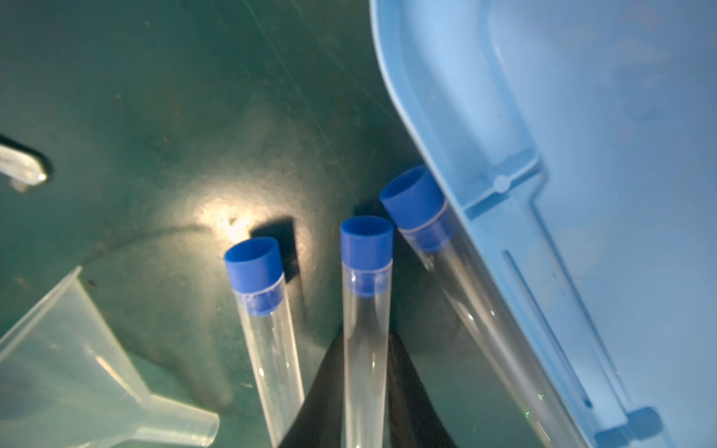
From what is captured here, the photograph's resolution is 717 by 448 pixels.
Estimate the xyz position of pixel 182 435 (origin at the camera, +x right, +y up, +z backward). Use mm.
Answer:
(-70, -85, -99)

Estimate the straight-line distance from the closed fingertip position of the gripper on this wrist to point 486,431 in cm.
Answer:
6.6

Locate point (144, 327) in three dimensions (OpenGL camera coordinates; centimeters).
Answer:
(-8.3, -4.5, -9.7)

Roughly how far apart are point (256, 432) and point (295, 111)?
5.05 inches

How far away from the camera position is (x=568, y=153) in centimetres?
6.7

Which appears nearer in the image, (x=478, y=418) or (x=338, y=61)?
(x=338, y=61)

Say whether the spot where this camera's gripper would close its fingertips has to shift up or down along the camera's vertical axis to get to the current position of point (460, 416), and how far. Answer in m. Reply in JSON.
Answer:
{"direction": "down", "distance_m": 0.031}

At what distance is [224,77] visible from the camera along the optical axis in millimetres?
70

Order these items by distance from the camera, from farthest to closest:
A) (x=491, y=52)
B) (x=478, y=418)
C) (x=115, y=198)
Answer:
(x=478, y=418), (x=115, y=198), (x=491, y=52)

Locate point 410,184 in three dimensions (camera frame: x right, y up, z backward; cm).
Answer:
(1.3, 0.5, -6.9)

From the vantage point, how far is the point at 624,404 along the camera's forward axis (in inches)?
3.61

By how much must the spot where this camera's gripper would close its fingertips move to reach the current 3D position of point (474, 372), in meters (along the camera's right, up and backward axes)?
(0.044, -0.010, -0.001)

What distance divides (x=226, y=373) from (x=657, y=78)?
0.162m

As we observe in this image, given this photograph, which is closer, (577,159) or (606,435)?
(577,159)

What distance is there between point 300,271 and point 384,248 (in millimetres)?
33

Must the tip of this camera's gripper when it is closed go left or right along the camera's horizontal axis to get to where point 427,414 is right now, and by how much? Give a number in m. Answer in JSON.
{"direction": "right", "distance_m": 0.017}

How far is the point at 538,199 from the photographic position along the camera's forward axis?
0.233 feet

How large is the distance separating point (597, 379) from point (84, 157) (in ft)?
0.607

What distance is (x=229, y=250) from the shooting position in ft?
0.251

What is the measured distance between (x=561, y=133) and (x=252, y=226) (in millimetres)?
93

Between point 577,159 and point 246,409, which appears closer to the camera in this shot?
point 577,159

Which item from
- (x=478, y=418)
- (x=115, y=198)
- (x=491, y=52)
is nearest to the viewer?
(x=491, y=52)

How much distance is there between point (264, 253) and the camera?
0.074 metres

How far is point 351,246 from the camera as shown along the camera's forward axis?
0.071 meters

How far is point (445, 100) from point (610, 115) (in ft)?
0.138

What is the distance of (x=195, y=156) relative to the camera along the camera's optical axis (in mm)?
77

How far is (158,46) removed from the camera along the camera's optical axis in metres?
0.068
